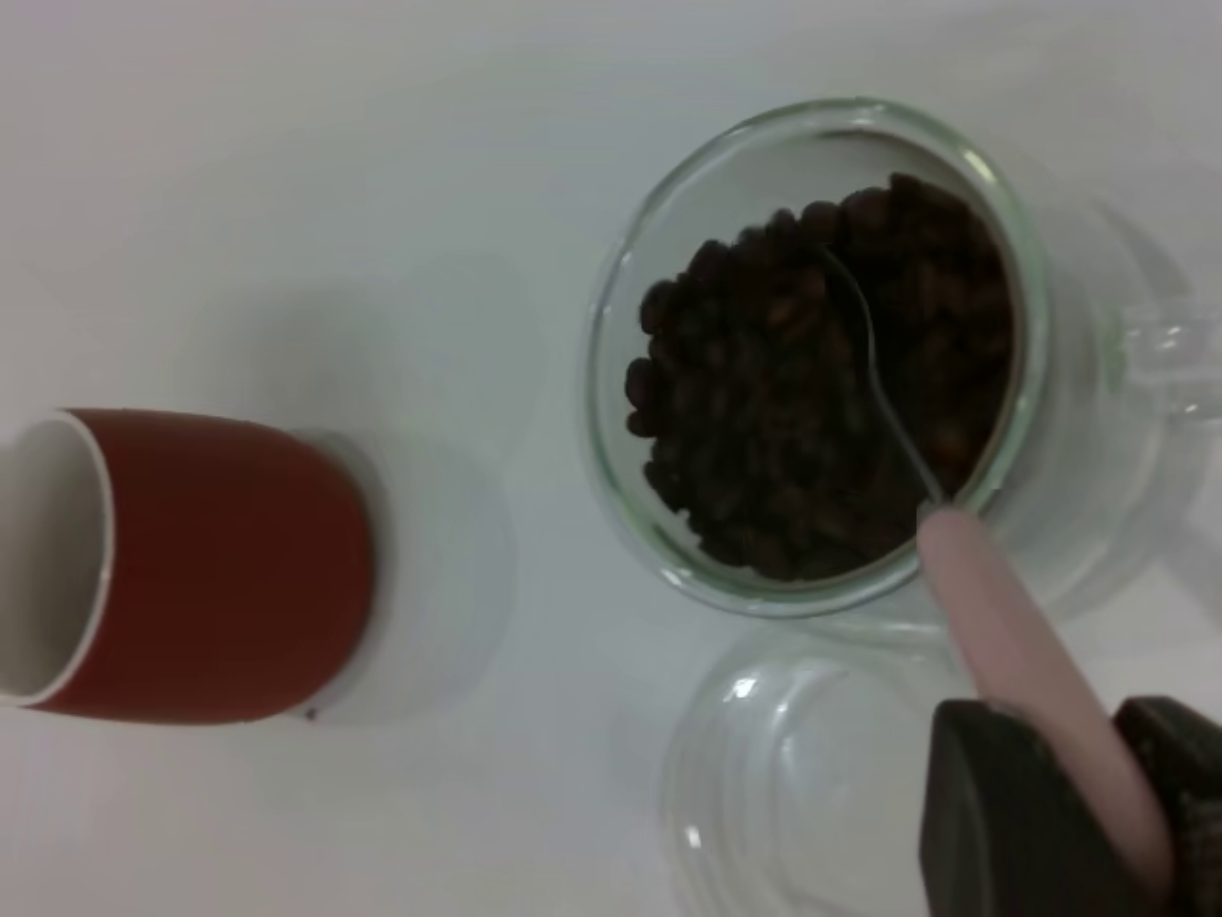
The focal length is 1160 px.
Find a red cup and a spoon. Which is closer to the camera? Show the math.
Red cup: at (188, 553), depth ≈ 30.3 cm
Spoon: at (1016, 658), depth ≈ 12.8 cm
Comparison: 12.8 < 30.3
Closer: spoon
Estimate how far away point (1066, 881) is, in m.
0.089
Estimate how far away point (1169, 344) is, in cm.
23.2
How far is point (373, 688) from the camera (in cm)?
35.4
